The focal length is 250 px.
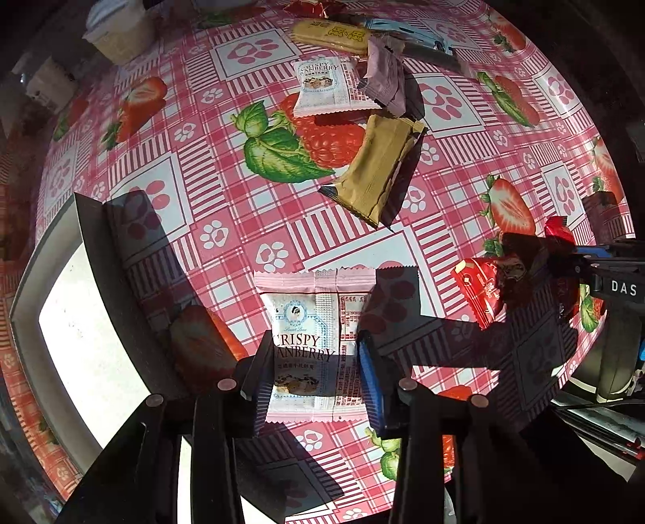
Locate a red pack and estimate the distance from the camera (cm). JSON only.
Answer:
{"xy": [479, 292], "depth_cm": 13.3}

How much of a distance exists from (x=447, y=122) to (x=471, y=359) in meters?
0.19

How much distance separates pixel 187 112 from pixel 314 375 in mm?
213

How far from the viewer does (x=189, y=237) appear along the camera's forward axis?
0.486ft

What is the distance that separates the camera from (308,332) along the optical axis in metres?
0.11

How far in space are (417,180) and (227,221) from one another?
0.426 ft

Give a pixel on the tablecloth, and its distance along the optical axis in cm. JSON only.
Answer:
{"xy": [226, 189], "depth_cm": 15.0}

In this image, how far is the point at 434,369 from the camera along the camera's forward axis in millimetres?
147

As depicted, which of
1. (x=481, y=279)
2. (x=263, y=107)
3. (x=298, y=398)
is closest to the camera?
(x=298, y=398)

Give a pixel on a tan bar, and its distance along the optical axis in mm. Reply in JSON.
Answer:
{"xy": [377, 167], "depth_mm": 137}

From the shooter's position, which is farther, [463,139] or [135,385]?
[463,139]

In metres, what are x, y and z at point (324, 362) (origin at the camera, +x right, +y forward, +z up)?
(0.004, 0.106, -0.039)

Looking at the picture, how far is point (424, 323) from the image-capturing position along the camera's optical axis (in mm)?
148

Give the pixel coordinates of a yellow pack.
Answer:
(331,34)

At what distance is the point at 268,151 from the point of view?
0.15m

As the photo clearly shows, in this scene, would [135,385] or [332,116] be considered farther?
[332,116]

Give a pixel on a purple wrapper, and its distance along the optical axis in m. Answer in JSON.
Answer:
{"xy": [386, 82], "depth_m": 0.129}

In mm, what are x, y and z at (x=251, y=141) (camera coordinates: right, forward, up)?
(-45, 152, 93)

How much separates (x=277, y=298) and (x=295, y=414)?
0.191ft

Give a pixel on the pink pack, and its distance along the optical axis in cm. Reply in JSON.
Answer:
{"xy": [317, 343], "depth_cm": 10.6}

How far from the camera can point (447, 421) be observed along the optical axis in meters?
0.06

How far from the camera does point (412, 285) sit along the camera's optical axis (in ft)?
0.49

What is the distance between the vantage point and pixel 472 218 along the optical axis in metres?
0.15
